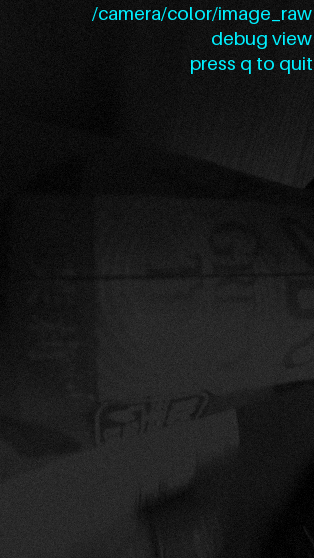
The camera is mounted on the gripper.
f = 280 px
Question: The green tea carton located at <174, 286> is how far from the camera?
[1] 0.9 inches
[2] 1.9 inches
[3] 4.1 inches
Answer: 2

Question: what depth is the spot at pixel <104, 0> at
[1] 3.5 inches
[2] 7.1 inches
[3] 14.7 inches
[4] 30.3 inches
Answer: 1

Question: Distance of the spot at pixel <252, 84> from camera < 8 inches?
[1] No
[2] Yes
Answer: 2

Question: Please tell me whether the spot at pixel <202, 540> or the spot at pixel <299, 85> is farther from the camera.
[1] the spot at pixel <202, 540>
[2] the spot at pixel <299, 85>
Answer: 1

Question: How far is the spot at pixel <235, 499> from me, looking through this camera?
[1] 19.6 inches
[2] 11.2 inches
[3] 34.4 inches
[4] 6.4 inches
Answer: 2

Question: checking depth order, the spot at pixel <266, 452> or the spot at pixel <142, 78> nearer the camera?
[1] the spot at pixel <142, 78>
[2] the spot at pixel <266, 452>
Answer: 1

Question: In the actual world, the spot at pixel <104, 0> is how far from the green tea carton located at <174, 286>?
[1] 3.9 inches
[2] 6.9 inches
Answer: 1

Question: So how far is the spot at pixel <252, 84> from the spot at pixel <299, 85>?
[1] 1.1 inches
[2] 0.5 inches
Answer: 1

